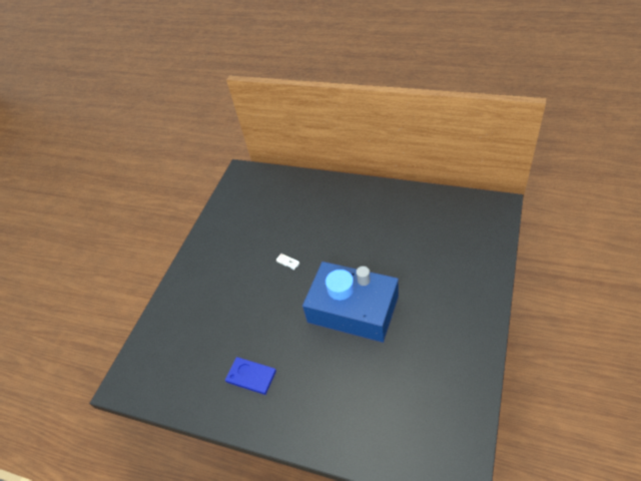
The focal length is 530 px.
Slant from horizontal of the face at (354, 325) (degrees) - 90°
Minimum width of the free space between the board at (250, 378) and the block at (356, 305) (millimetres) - 124 millimeters
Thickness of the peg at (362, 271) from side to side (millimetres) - 26 millimeters
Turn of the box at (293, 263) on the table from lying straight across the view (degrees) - 33°
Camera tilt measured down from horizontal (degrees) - 50°
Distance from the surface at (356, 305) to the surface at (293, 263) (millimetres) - 224 millimeters
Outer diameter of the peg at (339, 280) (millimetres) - 54 millimeters
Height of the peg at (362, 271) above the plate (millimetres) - 32 millimeters
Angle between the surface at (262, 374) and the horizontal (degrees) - 0°
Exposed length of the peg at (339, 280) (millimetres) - 29 millimeters
